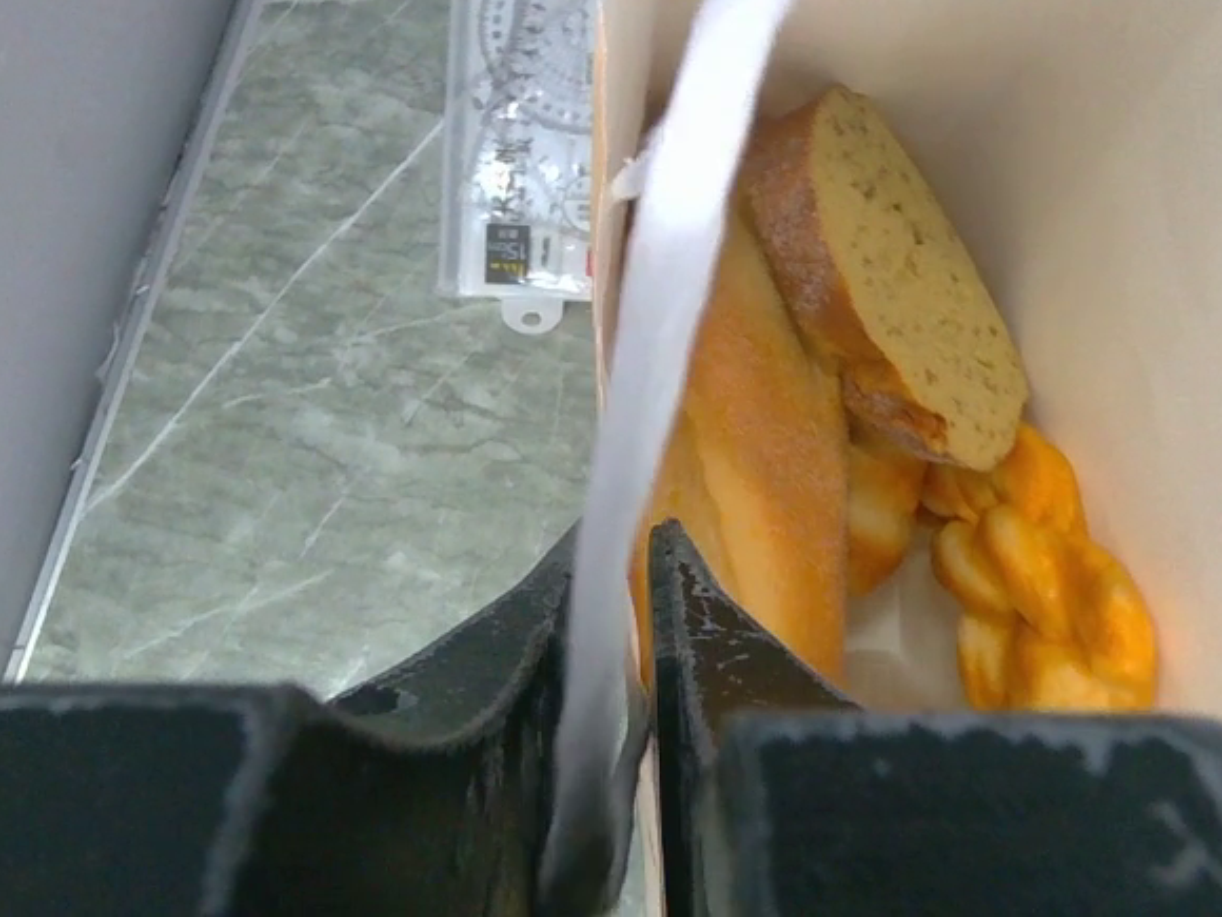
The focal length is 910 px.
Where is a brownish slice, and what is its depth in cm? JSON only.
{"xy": [877, 279], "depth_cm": 23.3}
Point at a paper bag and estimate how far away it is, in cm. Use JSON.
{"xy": [1170, 83], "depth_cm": 20.1}
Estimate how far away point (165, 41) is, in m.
0.370
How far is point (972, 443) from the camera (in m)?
0.249
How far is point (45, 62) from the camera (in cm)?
31.3
